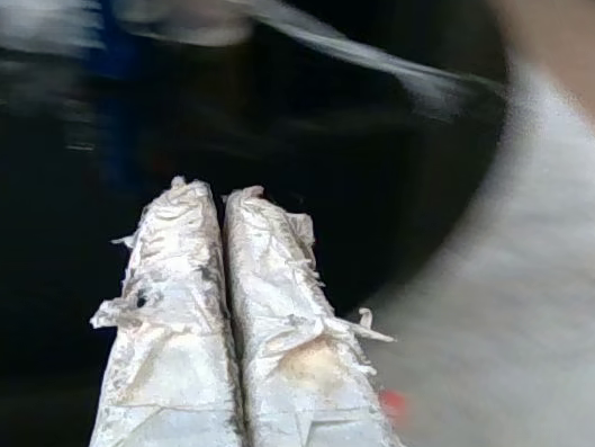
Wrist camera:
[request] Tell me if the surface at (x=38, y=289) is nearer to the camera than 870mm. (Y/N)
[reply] Y
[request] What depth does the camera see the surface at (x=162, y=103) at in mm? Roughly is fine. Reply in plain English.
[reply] The distance from the camera to the surface at (x=162, y=103) is 506mm.
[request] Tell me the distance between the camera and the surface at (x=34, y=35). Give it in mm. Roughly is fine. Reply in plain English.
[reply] The z-distance from the camera to the surface at (x=34, y=35) is 540mm.
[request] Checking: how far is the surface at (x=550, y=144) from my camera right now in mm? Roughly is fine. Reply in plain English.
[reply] The surface at (x=550, y=144) is at a depth of 1201mm.
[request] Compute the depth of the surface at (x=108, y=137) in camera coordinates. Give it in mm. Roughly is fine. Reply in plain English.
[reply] The surface at (x=108, y=137) appears at a camera distance of 472mm.
